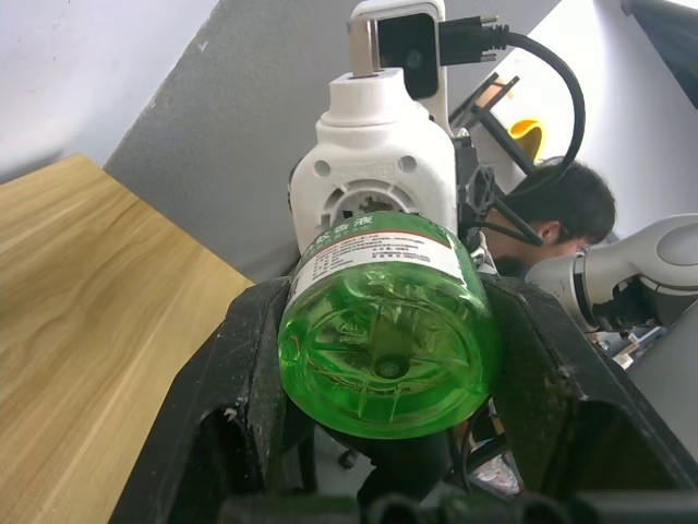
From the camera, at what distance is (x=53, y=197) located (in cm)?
42.8

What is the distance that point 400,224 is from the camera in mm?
94

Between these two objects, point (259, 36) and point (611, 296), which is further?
point (259, 36)

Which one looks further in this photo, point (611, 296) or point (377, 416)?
point (611, 296)

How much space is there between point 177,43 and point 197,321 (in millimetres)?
397

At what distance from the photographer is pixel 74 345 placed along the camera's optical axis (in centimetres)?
33.1

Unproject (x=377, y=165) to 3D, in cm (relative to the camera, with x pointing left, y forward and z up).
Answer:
(-0.9, 12.8, 2.7)

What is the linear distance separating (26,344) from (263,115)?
467 mm

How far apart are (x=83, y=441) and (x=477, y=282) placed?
1.023ft

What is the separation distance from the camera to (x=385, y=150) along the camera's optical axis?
126mm

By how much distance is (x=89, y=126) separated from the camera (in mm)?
530

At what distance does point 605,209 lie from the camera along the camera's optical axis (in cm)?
84.3

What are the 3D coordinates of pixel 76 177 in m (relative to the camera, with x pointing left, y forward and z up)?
(0.302, 0.476, 0.089)

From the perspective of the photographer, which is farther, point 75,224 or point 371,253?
point 75,224

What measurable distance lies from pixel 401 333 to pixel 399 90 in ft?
0.267

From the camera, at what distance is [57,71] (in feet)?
1.233

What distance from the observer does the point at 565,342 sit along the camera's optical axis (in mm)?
66

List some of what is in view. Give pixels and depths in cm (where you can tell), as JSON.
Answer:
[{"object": "heater", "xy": [375, 180], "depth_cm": 13.2}, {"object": "person", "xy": [562, 207]}]
